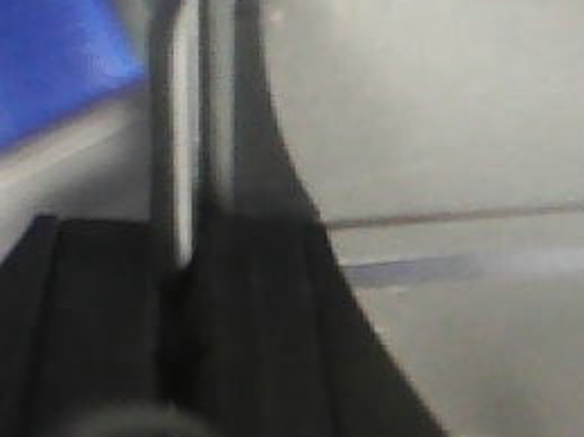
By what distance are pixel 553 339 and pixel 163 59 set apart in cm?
6.3

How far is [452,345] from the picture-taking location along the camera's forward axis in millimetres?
143

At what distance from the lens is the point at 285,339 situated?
9.7 cm

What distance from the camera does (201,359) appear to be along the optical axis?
9.7cm

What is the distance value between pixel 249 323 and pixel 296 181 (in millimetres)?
29

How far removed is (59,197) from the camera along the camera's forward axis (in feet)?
0.868

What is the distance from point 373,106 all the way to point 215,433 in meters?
0.051

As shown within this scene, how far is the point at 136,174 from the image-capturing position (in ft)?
0.862

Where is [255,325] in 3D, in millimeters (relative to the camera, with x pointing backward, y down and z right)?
(-98, 9, -3)

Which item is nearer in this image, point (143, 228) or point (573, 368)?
point (143, 228)

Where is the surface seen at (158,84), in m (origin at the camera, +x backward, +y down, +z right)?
(-0.117, -0.014, -0.014)

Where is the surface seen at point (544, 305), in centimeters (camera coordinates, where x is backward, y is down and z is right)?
(-14.4, 1.0, 3.0)

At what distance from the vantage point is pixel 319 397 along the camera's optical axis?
9.0 centimetres

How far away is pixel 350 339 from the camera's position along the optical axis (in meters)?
0.099

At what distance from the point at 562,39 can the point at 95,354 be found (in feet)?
0.214

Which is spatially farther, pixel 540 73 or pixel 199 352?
pixel 540 73

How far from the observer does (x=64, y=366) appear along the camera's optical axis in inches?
3.66

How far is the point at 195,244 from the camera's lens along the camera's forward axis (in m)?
0.113

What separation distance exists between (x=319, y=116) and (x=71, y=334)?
0.132 feet

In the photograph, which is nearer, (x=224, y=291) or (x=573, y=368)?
(x=224, y=291)
